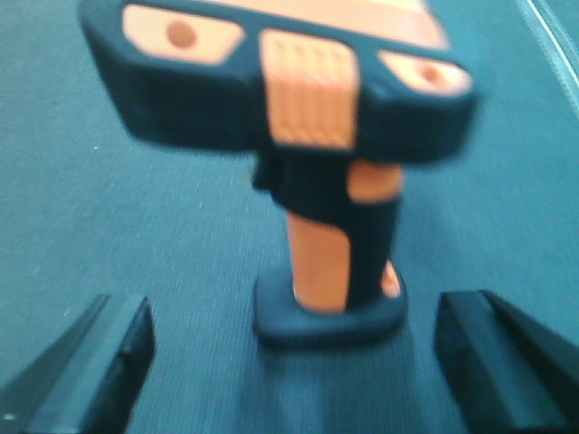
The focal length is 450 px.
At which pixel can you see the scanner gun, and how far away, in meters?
(317, 245), 0.174 meters

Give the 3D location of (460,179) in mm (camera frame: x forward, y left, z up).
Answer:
(294, -111, 15)

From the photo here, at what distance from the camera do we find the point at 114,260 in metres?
0.270

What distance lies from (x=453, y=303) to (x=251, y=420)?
13.9cm

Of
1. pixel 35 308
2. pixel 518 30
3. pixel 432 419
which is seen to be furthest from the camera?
pixel 518 30

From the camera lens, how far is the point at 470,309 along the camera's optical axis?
9.7 cm

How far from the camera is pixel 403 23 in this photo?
11.4cm

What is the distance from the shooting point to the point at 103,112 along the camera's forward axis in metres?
0.376

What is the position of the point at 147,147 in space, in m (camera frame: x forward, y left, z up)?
(0.340, 0.106, 0.041)

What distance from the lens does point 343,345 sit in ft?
0.735

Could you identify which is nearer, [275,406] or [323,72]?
[323,72]

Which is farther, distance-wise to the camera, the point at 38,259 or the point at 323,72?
the point at 38,259

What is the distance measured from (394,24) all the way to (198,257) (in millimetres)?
190

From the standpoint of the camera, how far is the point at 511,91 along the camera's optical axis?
35.4cm

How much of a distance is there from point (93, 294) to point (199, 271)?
0.060 meters

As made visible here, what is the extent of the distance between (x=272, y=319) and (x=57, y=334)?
118 mm

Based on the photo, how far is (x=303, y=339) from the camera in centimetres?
21.5

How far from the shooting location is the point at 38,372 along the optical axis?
7.9 centimetres
